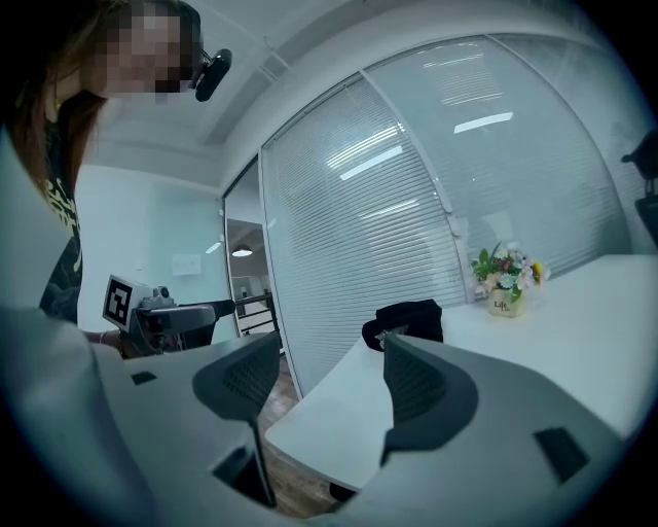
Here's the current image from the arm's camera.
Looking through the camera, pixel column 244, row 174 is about one hundred forty-nine centimetres away.
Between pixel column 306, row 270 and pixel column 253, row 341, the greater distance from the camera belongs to pixel column 306, row 270.
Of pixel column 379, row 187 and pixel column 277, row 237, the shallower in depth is pixel column 379, row 187.
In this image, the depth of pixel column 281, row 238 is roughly one hundred four centimetres.
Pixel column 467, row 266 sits forty-eight centimetres from the camera.
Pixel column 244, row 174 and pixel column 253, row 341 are one hundred ninety-eight centimetres apart.
